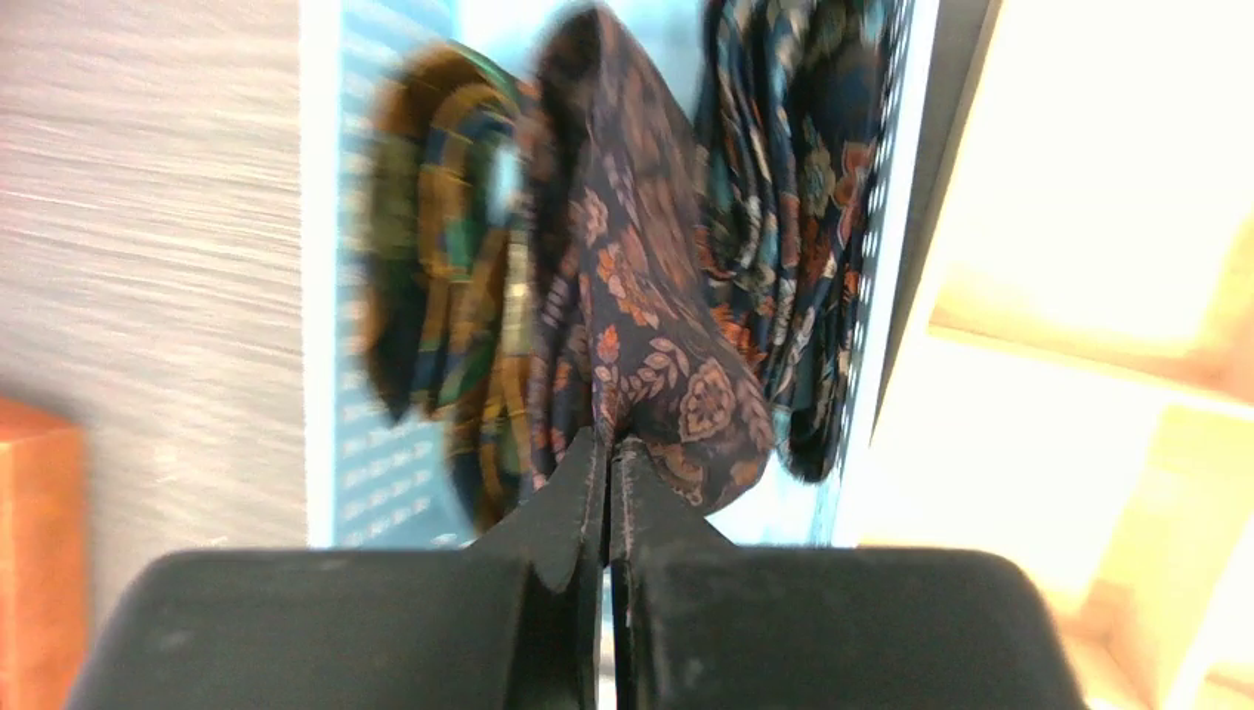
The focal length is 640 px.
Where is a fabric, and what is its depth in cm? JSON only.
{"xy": [615, 295], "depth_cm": 14.0}
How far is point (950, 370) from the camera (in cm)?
25.8
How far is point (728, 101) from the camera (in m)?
0.24
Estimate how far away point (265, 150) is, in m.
0.35
